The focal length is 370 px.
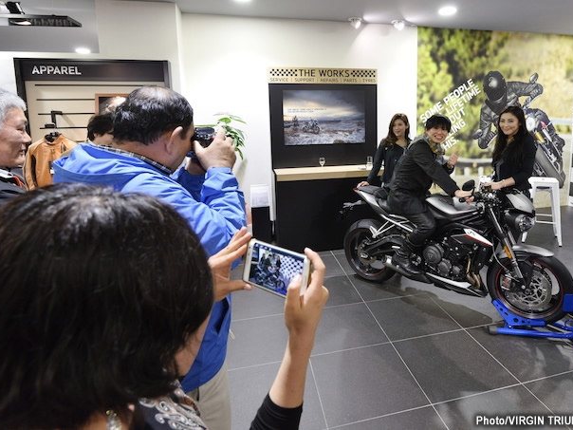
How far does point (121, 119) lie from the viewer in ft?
3.24

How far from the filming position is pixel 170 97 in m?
1.01

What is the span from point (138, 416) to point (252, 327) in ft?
7.86

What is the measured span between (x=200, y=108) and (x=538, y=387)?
4218mm

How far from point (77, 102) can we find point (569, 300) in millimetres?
4735

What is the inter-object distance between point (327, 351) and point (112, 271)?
2.27m

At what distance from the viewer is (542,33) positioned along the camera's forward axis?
5.39 metres

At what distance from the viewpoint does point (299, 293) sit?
62cm

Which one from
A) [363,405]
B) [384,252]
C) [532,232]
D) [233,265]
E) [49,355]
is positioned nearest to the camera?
[49,355]

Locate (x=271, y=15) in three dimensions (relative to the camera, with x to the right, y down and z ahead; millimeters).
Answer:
(-176, -2411, 4482)

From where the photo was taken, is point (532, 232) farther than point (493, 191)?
Yes

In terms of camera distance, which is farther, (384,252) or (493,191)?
(384,252)

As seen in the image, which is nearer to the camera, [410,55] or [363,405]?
[363,405]

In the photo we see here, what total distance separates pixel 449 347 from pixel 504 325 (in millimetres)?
523

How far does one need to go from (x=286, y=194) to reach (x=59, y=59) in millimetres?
2724

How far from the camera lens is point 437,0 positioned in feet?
13.3

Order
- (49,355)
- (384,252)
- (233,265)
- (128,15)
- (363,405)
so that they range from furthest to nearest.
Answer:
(128,15) → (384,252) → (363,405) → (233,265) → (49,355)

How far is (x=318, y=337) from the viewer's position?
2607mm

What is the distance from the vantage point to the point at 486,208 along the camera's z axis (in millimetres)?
2565

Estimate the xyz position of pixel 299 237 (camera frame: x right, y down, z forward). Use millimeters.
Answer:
(156, 274, 4443)

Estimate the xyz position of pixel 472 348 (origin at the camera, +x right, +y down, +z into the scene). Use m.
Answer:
(1.22, 0.87, 2.37)

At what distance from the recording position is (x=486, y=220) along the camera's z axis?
265 cm

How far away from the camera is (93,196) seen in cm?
42
